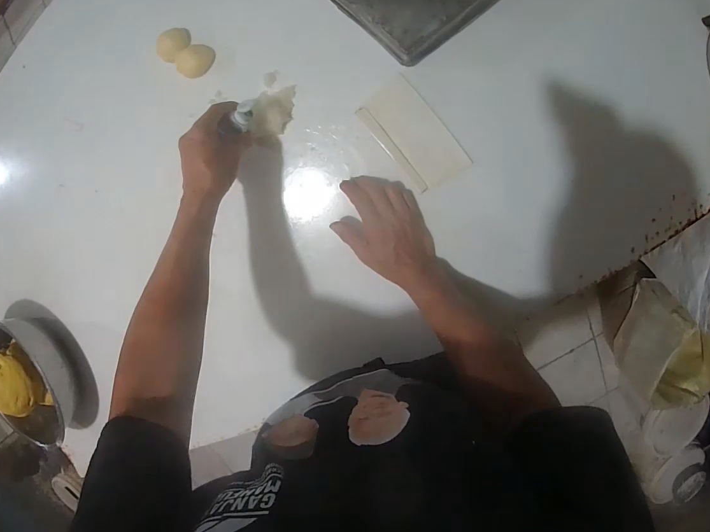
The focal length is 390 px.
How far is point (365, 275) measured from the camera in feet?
1.94

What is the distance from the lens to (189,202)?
0.41m

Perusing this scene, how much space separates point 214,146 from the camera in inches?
16.74

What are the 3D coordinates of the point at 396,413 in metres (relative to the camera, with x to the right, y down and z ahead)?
(0.040, 0.130, 0.331)

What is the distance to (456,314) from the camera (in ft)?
1.53

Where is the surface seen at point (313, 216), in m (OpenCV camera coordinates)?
(-0.060, -0.073, 0.569)

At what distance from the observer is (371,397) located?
0.37 metres

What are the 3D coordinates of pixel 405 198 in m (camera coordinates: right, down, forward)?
(0.069, -0.090, 0.520)

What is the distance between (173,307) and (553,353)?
140.0cm

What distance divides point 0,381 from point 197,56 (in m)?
0.76

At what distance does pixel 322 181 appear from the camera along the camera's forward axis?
0.56 meters

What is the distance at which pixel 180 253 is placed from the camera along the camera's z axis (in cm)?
38.0

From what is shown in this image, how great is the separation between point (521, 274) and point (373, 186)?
0.817ft

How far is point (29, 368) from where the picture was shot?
1.944ft

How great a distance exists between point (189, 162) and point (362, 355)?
39.2 centimetres

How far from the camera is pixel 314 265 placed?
0.59 meters

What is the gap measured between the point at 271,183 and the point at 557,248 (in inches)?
17.00

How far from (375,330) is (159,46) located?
57.2 cm
